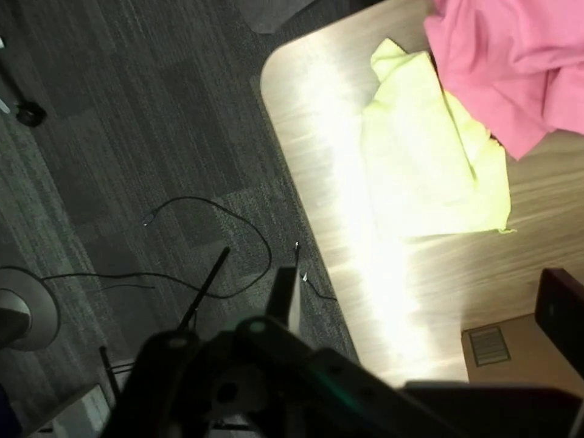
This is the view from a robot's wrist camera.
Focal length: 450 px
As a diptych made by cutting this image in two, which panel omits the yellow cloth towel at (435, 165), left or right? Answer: left
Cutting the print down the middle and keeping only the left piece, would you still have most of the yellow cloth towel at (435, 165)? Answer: no
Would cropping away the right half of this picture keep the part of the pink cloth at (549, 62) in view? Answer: no
